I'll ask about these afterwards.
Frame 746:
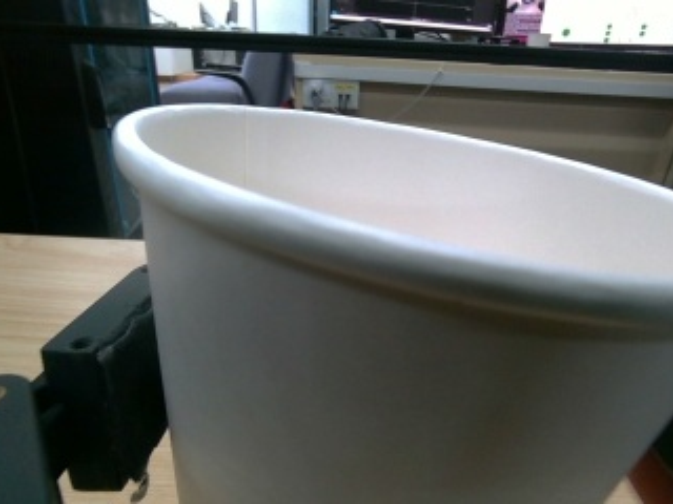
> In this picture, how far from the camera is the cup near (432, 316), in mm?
40
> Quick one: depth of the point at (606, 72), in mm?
1291
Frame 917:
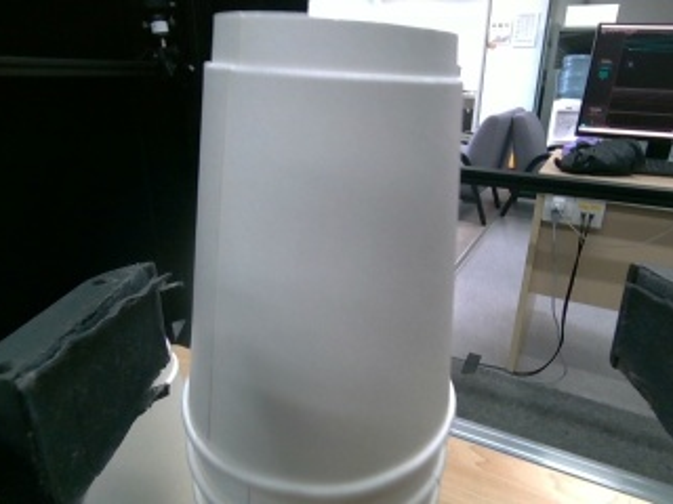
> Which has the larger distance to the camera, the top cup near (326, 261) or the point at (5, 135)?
point at (5, 135)
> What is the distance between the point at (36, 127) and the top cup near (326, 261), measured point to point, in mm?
1187
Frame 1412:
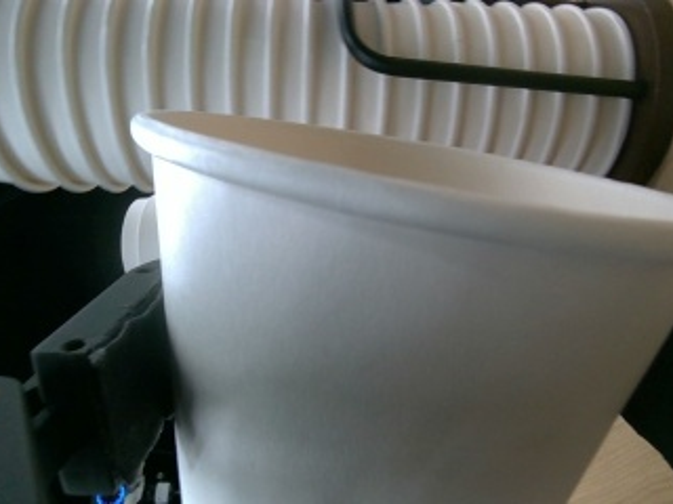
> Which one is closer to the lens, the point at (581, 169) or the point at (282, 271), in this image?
point at (282, 271)
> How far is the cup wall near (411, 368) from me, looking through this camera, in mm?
52
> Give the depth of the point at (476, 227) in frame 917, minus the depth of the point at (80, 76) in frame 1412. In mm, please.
3057
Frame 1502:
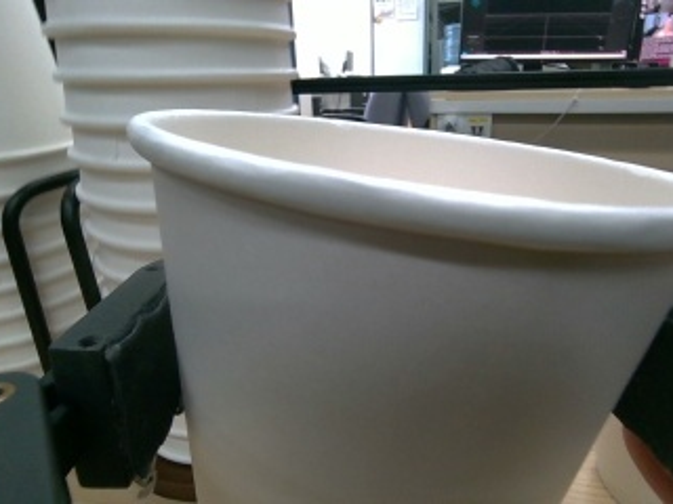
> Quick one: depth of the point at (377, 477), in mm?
57
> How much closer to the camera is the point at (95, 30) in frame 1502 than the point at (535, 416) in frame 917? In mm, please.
1333
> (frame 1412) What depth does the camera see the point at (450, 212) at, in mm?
42
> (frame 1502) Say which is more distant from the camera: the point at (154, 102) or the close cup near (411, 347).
point at (154, 102)
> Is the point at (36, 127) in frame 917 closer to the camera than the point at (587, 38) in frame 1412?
no
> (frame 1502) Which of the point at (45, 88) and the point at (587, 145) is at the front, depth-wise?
point at (45, 88)
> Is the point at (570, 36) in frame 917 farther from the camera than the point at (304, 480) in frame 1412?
yes
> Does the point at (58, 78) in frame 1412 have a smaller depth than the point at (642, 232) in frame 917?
yes
